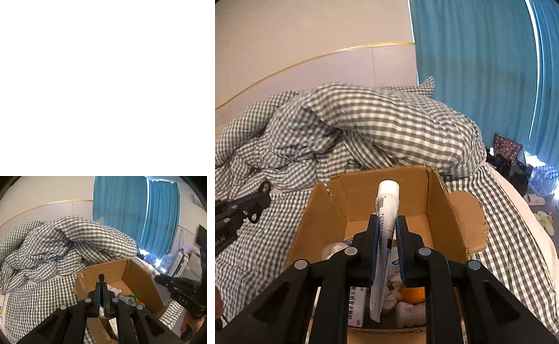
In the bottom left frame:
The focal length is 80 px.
**Question:** Estimate the distance that separates the box at (139, 279) and the white bottle at (116, 291). Measure in metres. Round it. Answer in JSON.
**Answer:** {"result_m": 0.12}

**Question:** Does the box at (139, 279) lie farther from the camera than point (160, 253)? Answer in JSON.
**Answer:** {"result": false}

**Question:** Give me the depth of the white bottle at (116, 291). Measure in metres. Round it. Answer in JSON.
**Answer:** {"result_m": 0.34}

**Question:** How much distance separates the camera from point (70, 229), in metres? Round it. Answer in JSON.
**Answer:** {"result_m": 0.32}

**Question:** Point (47, 274) and point (49, 235): which of them is farther from the lens? Answer in JSON.
**Answer:** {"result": "point (47, 274)"}

**Question:** Under 0.7 metres from the camera, the green-and-white sachet at (128, 298)? Answer in JSON.
**Answer:** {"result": true}

